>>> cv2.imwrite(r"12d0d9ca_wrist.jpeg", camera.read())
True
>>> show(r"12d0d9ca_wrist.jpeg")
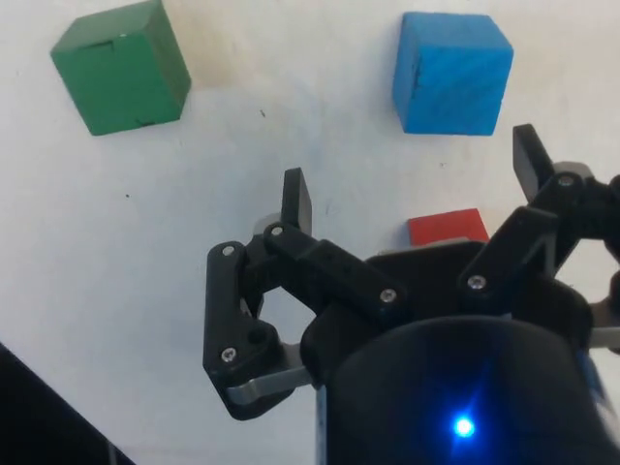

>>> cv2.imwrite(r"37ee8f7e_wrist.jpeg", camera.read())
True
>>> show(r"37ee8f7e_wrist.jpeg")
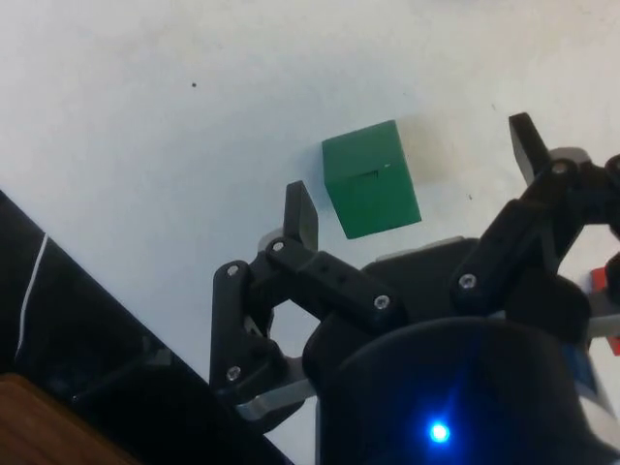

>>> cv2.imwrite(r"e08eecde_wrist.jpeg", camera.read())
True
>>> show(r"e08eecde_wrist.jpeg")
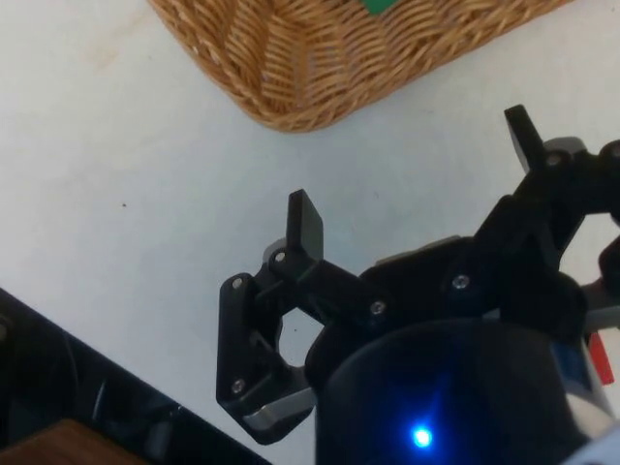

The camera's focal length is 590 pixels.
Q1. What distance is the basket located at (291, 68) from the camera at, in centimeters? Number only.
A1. 32.7

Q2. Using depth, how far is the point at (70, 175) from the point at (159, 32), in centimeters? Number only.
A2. 13.7

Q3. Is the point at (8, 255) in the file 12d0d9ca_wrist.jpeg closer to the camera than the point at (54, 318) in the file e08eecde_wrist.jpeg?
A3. yep

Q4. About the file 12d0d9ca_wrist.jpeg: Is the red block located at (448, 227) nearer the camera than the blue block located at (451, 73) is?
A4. nope

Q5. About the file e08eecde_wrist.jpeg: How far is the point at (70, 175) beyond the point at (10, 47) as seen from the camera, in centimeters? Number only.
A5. 6.3

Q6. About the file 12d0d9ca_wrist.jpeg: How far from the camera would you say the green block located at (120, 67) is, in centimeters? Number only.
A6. 29.6

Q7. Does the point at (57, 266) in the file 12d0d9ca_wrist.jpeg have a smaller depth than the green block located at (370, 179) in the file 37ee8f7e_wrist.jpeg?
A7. nope

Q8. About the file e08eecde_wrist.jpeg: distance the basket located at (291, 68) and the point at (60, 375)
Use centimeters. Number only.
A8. 112.3

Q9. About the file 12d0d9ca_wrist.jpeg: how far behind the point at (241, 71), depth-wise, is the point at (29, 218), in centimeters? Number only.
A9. 6.5

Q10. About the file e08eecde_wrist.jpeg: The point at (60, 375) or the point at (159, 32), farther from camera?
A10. point at (60, 375)

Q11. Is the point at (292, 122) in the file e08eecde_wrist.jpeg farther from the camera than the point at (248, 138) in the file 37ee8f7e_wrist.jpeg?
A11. nope

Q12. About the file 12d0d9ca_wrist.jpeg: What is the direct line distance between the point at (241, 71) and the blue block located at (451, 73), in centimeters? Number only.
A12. 12.4

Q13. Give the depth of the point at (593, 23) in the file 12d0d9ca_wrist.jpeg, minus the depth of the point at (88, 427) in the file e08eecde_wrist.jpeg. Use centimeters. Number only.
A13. -41.5

